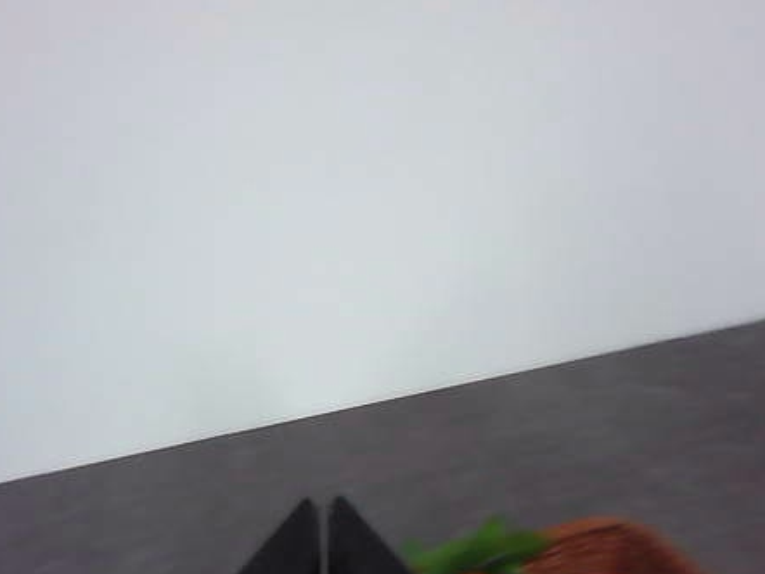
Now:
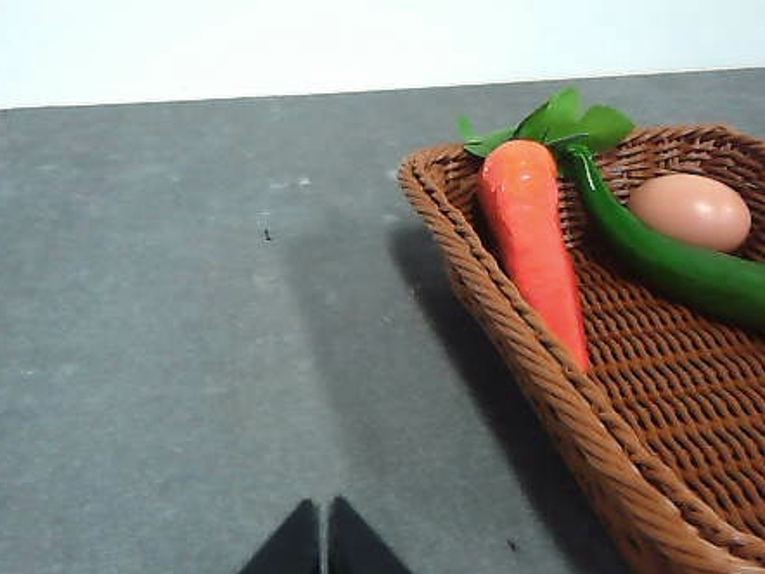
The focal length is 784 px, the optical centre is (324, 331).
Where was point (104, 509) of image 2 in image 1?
out of view
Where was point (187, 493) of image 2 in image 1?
out of view
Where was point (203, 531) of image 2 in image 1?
out of view
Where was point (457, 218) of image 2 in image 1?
out of view
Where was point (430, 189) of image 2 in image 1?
out of view
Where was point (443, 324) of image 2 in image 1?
out of view
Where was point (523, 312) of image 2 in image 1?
out of view
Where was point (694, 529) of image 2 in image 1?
out of view
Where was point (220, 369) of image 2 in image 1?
out of view
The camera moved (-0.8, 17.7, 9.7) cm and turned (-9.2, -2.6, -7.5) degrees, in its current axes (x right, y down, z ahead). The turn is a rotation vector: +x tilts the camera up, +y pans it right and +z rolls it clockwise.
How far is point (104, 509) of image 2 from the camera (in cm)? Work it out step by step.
Same point in image 1: out of view, so can't triangulate
Depth ≈ 28.6 cm
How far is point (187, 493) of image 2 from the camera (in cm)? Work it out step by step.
Same point in image 1: out of view, so can't triangulate
Depth ≈ 29.2 cm
